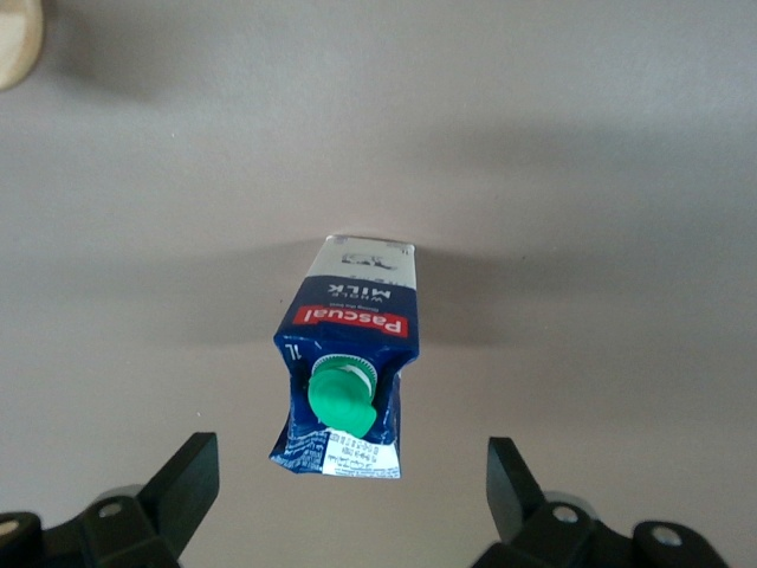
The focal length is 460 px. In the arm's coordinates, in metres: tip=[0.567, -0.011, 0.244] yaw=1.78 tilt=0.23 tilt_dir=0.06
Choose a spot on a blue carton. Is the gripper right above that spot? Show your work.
Blue carton: at (345, 337)
Spot straight below the gripper: (361, 404)
Offset right in the picture ~ -0.007 m
Offset up in the picture ~ 0.023 m
Picture right, in the arm's axes = (cos(yaw), sin(yaw)) = (cos(1.78), sin(1.78)) = (-0.208, 0.978)
Picture up, in the arm's axes = (-sin(yaw), cos(yaw)) = (-0.978, -0.208)
Move = offset right * picture right + offset up * picture up = -0.007 * (-0.208, 0.978) + 0.023 * (-0.978, -0.208) = (-0.021, -0.012) m
Target = tip + move = (0.567, -0.011) + (-0.021, -0.012) = (0.546, -0.023) m
Length of the move = sqrt((-0.021)**2 + (-0.012)**2) = 0.024 m
Lined up (within 0.02 m)? 0.024 >= 0.02, so no
